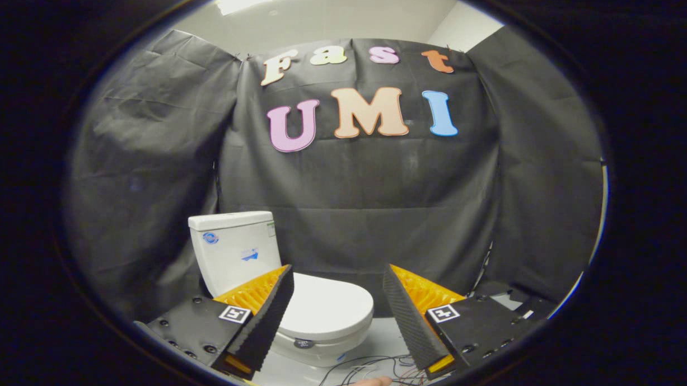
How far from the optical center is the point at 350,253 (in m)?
0.832

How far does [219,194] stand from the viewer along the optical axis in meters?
0.853

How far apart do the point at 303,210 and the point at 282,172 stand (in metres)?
0.242

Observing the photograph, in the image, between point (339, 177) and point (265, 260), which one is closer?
point (265, 260)

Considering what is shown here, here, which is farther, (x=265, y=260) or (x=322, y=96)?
(x=322, y=96)

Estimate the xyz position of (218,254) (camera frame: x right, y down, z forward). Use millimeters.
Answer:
(-374, 209, 426)

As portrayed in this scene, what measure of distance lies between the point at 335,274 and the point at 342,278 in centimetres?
4.6

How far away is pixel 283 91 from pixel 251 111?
22.9 cm

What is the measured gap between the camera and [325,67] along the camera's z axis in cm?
79.3

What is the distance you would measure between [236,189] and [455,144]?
1164mm

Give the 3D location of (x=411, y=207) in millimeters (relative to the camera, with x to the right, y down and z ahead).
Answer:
(319, 76, 823)

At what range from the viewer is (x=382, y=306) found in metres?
0.791

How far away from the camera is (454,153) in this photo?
77.1 cm

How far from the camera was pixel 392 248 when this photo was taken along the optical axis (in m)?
0.818

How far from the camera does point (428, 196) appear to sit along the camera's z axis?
2.665ft

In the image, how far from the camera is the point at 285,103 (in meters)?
0.847

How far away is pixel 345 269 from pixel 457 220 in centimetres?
63.1

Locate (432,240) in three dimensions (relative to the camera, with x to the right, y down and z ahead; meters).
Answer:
(0.438, 0.267, 0.799)

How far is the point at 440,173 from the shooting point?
79.1cm

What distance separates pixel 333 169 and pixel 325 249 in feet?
1.453

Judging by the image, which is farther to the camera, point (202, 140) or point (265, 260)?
point (202, 140)
